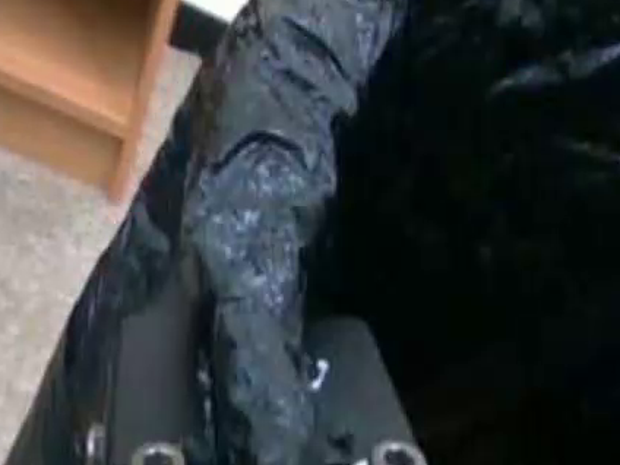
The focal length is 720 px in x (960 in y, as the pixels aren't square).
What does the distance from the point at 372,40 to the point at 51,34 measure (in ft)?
2.092

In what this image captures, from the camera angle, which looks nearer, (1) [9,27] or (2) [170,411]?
(2) [170,411]

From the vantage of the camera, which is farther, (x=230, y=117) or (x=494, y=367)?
(x=494, y=367)

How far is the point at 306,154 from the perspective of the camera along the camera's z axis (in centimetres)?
11.0

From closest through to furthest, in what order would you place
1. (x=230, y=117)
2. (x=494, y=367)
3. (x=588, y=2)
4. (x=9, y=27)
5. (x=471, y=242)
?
(x=230, y=117) < (x=588, y=2) < (x=471, y=242) < (x=494, y=367) < (x=9, y=27)

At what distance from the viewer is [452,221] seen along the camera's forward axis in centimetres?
21.8

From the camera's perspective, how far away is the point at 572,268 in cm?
23.2

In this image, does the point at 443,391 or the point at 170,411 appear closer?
the point at 170,411

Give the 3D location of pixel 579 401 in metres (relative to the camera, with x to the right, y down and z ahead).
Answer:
(0.084, 0.041, 0.246)

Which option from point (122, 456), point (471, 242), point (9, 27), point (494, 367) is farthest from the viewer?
point (9, 27)

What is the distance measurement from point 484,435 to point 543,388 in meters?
0.021

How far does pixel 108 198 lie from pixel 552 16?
564 millimetres

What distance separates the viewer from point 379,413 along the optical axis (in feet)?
0.313

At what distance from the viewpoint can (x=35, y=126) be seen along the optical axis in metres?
0.654

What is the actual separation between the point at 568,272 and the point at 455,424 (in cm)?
5.1

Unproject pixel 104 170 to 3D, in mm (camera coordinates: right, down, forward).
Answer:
(-200, -46, 683)

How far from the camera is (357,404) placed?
9.6cm

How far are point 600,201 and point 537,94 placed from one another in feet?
0.126

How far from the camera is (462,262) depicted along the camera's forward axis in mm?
227

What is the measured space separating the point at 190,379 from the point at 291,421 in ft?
0.049

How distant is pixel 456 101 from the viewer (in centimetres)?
19.1

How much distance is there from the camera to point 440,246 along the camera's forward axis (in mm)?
222

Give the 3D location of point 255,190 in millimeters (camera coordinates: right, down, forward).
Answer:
(-8, -4, 103)
